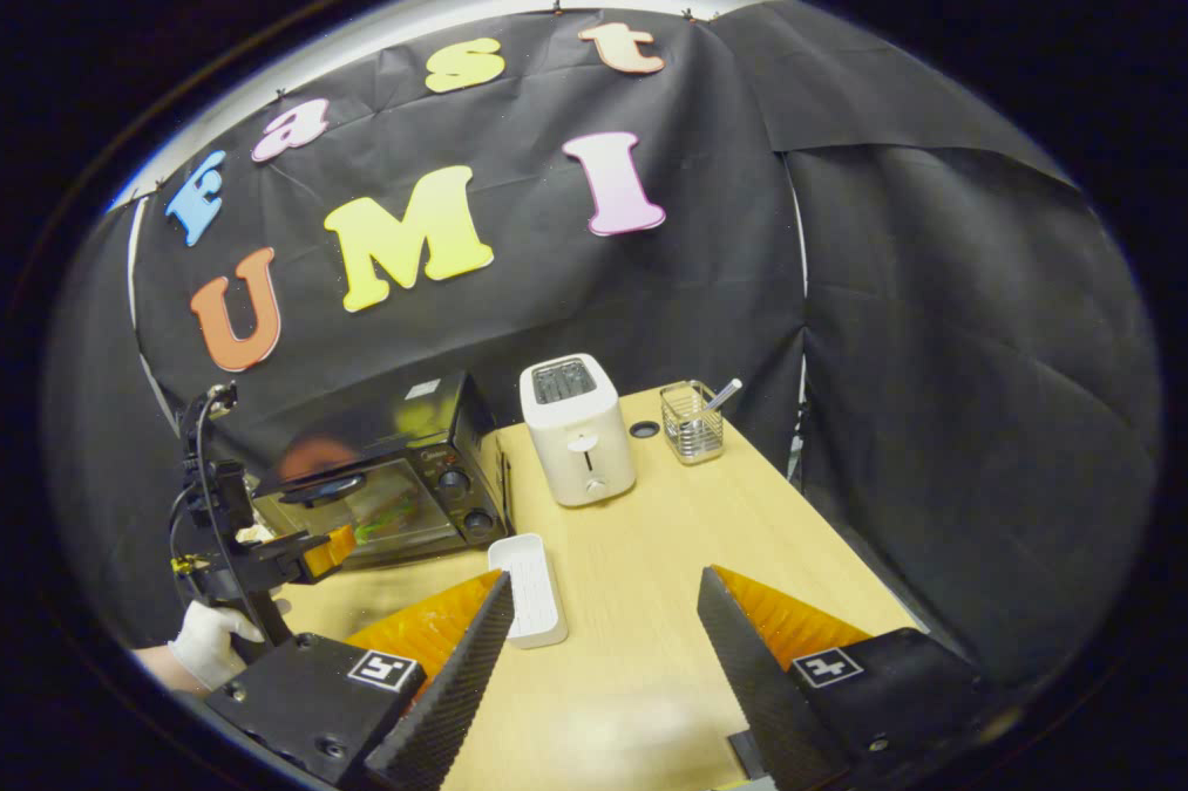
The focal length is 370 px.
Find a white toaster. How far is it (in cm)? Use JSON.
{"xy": [577, 430], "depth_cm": 46.4}
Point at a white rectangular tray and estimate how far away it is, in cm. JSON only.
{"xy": [531, 574], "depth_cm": 41.7}
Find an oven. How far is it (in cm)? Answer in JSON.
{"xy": [375, 485], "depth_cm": 39.6}
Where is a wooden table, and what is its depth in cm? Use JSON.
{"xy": [680, 550], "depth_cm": 42.4}
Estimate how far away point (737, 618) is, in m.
0.095
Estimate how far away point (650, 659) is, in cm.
30.4
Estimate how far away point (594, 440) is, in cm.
47.1
